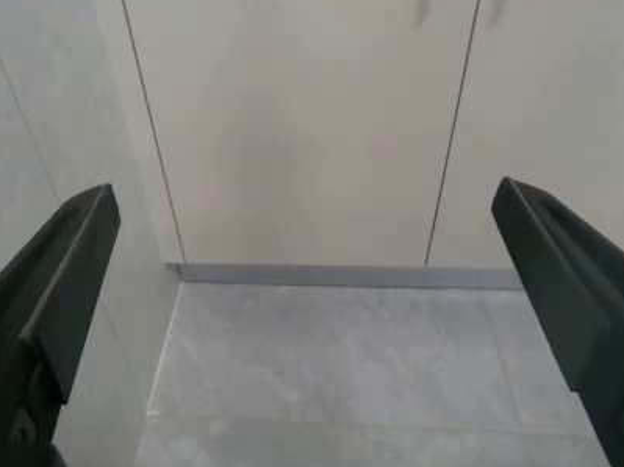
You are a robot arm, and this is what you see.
[INFO] point (371,105) z distance from camera (inches): 24.7
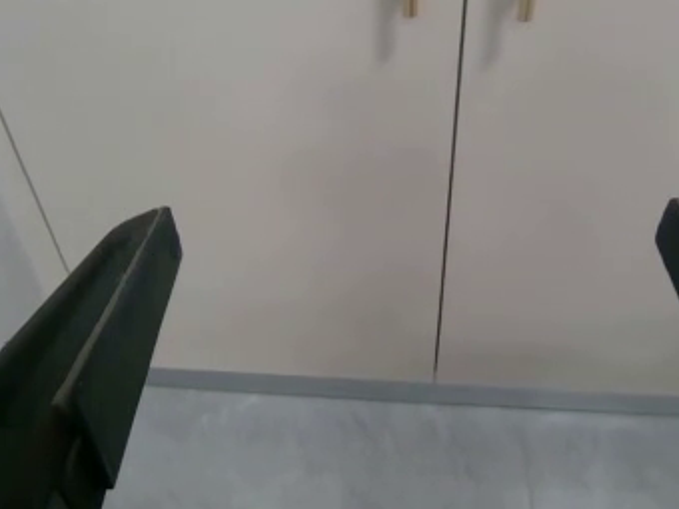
[INFO] point (272,186) z distance from camera (inches): 22.7
